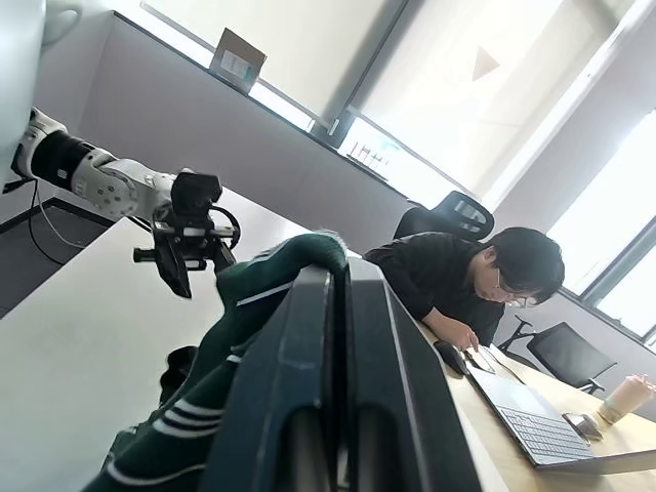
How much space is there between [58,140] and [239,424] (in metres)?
0.458

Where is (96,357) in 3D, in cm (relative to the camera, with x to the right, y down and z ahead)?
(-25.4, 10.6, 33.5)

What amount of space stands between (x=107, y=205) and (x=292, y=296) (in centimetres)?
39.5

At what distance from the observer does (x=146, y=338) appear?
386 millimetres

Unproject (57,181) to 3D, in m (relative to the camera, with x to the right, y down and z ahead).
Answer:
(-0.324, -0.091, 0.365)

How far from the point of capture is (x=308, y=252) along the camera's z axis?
0.099m

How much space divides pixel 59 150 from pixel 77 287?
0.552ft

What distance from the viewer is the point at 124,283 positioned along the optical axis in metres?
0.445

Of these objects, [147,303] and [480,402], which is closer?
[147,303]

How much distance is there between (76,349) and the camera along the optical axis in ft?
1.087

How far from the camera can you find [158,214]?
326 millimetres

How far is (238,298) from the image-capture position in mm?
111

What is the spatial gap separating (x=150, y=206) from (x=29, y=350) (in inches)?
7.26

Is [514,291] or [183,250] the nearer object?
[183,250]

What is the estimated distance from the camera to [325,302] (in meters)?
0.075

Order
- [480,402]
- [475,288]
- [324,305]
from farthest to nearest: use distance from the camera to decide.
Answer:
[475,288]
[480,402]
[324,305]

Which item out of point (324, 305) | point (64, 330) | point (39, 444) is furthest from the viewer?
point (64, 330)

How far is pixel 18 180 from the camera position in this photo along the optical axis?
0.370 meters

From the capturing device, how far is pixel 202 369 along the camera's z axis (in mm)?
121

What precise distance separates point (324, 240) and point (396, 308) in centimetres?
3.6

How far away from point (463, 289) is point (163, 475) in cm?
107.7

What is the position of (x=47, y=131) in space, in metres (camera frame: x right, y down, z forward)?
(-0.328, -0.147, 0.354)
